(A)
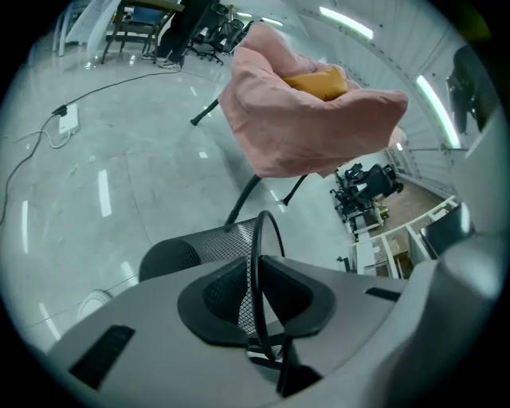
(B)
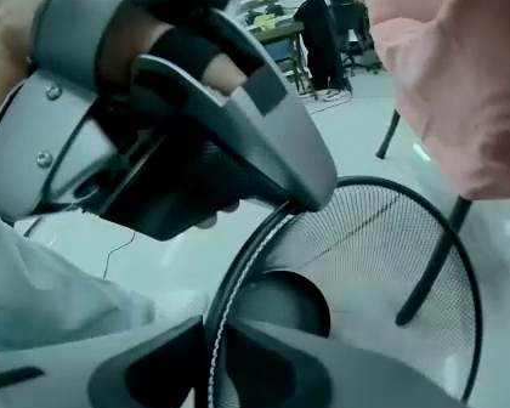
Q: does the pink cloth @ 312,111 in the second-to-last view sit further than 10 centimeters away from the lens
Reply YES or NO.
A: YES
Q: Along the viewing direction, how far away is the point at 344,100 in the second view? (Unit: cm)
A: Approximately 133.4 centimeters
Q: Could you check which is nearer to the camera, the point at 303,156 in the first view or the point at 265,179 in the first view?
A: The point at 303,156 in the first view
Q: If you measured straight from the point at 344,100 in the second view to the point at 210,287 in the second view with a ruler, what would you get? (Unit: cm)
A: Approximately 158.1 centimeters
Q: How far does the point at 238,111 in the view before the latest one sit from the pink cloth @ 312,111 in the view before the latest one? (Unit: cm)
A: Approximately 26.5 centimeters
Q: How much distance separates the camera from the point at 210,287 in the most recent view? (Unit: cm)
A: Approximately 44.7 centimeters
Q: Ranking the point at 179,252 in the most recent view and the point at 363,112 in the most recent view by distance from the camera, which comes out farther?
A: The point at 363,112 in the most recent view
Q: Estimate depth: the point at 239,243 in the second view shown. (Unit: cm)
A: Approximately 54.3 centimeters
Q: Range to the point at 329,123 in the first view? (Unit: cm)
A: Approximately 18.3 centimeters
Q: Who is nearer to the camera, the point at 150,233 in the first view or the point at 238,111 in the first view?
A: The point at 150,233 in the first view
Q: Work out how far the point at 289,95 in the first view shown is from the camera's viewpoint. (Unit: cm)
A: Approximately 18.9 centimeters
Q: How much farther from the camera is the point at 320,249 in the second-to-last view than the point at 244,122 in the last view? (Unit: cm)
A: 83.0 centimeters
